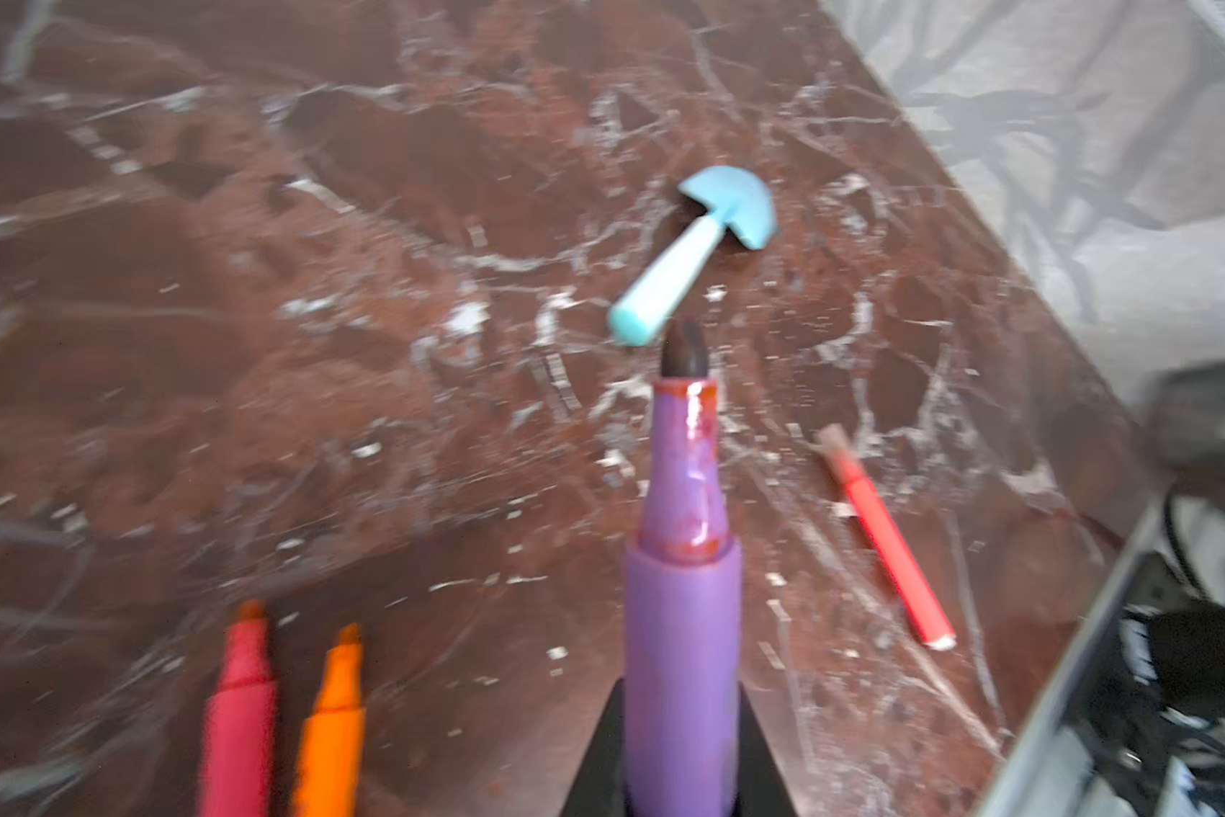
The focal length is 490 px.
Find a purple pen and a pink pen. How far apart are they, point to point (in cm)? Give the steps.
Purple pen: at (682, 635), depth ≈ 5.6 cm
Pink pen: at (235, 733), depth ≈ 15.0 cm
Offset across the image ≈ 15.3 cm
Depth offset = 15.0 - 5.6 = 9.4 cm
Straight-line distance = √(offset across the image² + depth offset²) = √(15.3² + 9.4²) = 18.0 cm
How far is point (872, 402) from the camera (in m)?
0.347
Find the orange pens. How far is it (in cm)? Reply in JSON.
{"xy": [329, 740], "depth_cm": 15.7}
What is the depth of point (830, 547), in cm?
28.3
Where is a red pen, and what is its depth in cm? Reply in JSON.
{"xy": [887, 538], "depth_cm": 28.7}
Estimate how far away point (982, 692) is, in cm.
28.6
